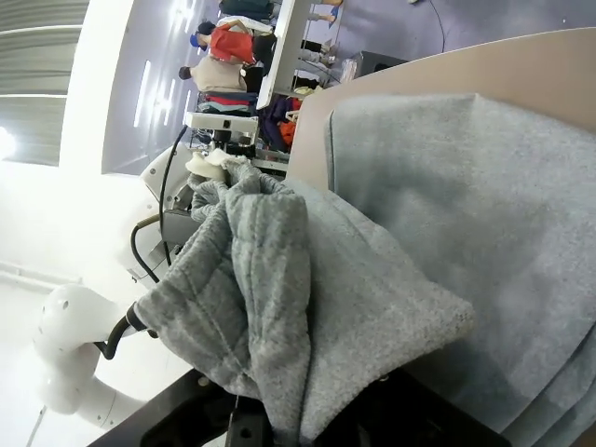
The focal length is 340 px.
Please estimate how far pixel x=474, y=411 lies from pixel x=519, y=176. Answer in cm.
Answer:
Approx. 11.9 centimetres
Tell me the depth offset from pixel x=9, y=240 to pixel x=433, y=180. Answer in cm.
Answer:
Approx. -342.6 centimetres
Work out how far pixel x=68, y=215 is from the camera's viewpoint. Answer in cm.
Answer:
Approx. 374.5 centimetres
